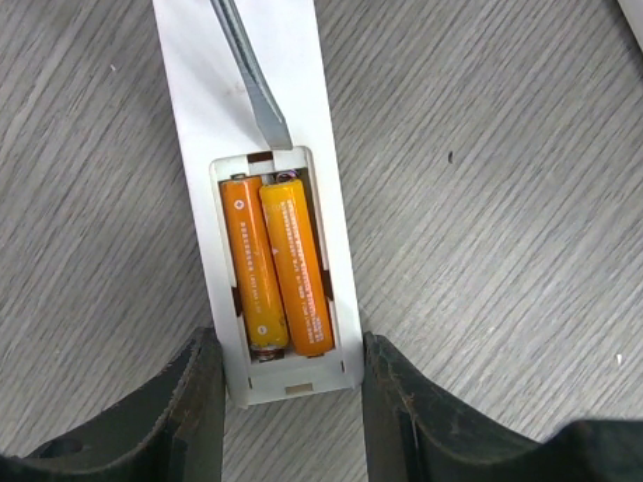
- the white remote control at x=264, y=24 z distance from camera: 0.126 m
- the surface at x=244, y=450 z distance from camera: 0.156 m
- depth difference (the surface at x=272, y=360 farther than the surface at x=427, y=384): 0.031 m
